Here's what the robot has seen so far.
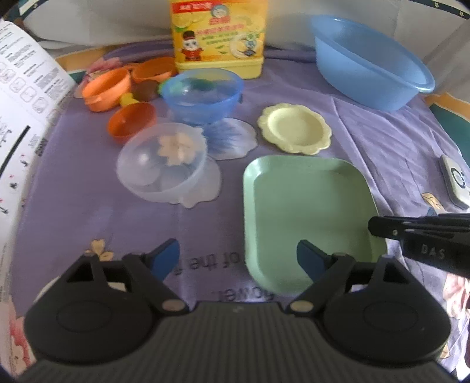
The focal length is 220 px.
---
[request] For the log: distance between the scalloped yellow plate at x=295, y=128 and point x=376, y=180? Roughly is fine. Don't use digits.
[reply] thirteen centimetres
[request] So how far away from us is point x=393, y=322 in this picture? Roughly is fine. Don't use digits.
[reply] four centimetres
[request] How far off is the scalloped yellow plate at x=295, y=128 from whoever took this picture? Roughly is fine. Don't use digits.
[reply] twenty-seven centimetres
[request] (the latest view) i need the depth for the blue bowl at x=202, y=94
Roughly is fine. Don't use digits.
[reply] thirty centimetres
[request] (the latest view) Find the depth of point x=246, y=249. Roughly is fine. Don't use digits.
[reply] seventeen centimetres
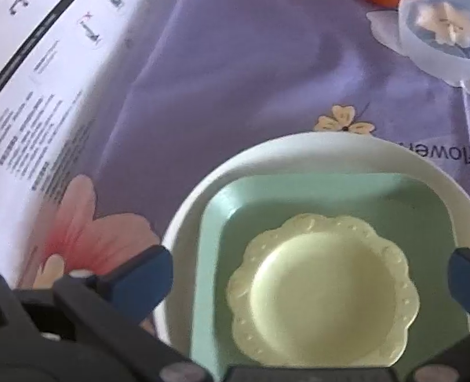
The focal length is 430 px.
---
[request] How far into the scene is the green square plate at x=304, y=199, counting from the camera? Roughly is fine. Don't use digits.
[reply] twenty-five centimetres
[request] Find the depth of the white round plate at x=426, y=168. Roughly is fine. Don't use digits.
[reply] twenty-four centimetres
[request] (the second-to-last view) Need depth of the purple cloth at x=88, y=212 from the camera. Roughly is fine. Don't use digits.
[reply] twenty centimetres
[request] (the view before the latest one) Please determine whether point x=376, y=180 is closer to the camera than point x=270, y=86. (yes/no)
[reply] yes
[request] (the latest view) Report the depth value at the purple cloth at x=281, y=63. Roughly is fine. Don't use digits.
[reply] thirty-one centimetres
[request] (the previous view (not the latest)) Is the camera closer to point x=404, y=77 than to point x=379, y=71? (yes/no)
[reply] no
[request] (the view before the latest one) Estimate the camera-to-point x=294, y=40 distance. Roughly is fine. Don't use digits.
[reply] thirty-eight centimetres
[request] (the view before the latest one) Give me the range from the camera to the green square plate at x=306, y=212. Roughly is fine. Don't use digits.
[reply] twenty centimetres
